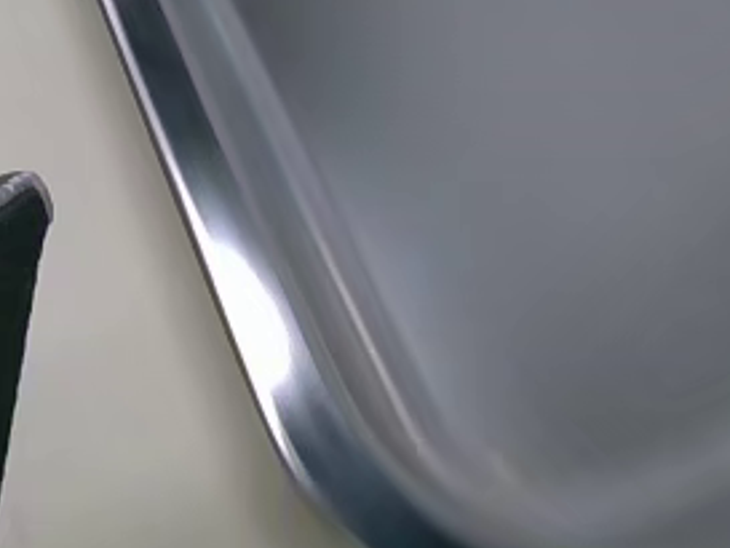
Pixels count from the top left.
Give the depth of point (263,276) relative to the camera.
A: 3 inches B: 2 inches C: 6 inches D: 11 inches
C: 6 inches
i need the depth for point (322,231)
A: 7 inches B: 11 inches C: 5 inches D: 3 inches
A: 7 inches
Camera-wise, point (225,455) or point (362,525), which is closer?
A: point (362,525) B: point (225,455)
A: point (362,525)
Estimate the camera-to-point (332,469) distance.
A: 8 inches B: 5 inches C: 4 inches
B: 5 inches
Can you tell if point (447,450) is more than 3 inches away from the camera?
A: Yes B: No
A: Yes
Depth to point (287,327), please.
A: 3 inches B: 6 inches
B: 6 inches
